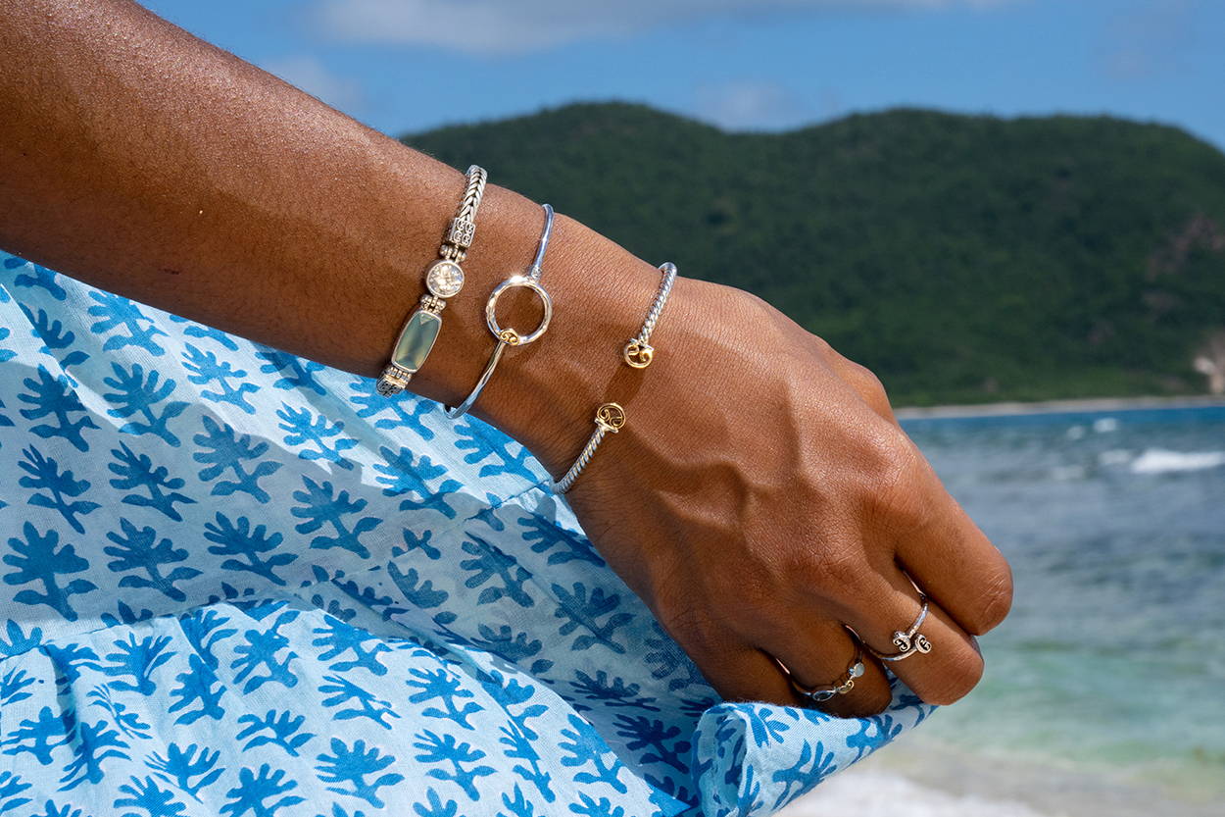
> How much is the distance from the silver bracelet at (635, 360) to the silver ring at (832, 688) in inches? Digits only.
3.5
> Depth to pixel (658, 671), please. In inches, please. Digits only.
16.0
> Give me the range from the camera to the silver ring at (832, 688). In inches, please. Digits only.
15.1
